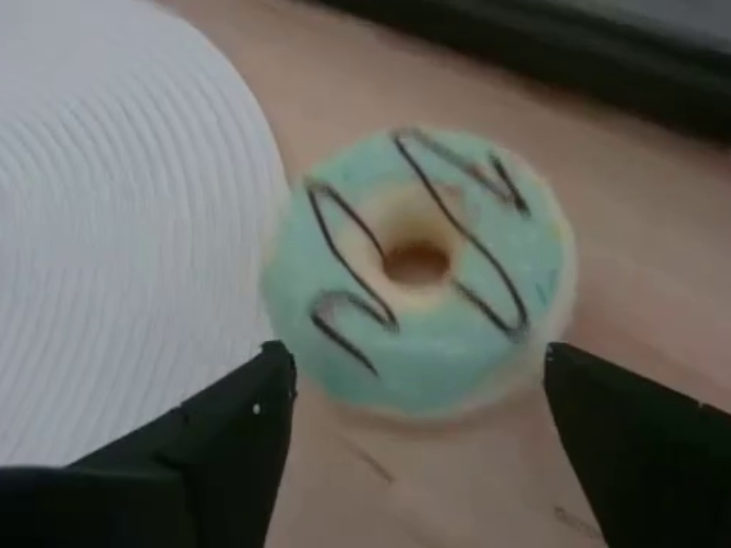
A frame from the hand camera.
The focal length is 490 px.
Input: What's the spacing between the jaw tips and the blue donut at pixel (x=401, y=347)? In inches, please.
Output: About 0.3 in.
